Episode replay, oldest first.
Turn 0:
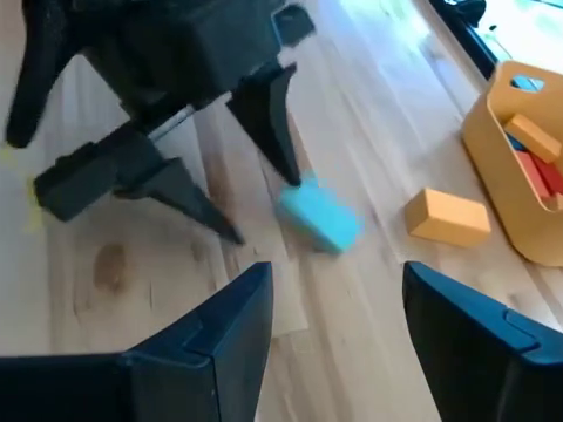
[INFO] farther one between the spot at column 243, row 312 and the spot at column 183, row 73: spot at column 183, row 73
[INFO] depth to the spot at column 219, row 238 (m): 0.255
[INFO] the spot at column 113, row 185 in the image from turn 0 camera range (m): 0.179
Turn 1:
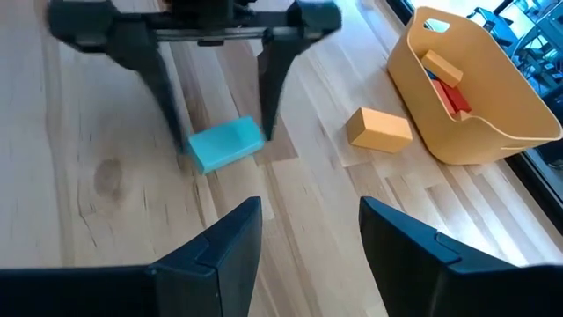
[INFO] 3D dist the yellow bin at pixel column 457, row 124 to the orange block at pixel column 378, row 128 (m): 0.088
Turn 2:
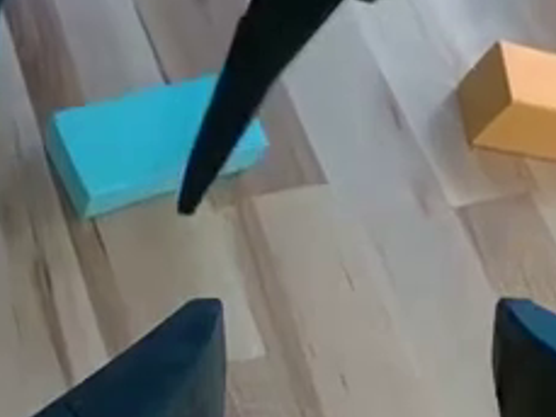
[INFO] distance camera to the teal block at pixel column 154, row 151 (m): 0.227
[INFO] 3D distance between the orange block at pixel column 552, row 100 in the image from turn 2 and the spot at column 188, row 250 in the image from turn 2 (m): 0.143
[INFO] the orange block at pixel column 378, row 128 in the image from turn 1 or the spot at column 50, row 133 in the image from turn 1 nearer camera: spot at column 50, row 133 in the image from turn 1
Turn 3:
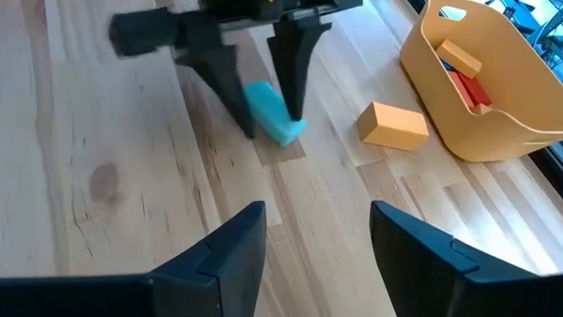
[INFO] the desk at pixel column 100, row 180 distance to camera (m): 0.202
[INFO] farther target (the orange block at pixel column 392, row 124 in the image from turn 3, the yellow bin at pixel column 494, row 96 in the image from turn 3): yellow bin
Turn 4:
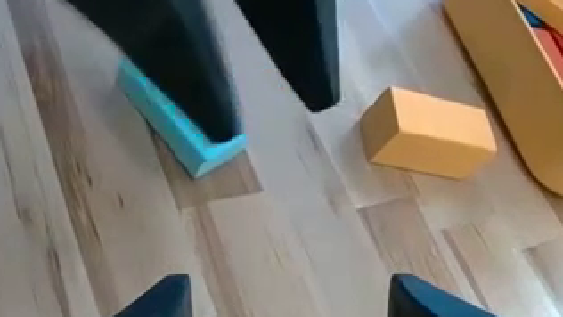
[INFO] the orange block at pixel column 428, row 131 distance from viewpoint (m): 0.291
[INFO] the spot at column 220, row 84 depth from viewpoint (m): 0.158
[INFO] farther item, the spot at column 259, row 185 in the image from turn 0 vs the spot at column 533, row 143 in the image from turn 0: spot at column 533, row 143 in the image from turn 0
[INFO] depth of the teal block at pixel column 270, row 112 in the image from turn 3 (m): 0.255
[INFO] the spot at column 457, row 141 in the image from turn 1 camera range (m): 0.307
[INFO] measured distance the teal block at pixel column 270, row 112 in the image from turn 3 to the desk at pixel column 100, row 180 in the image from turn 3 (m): 0.132
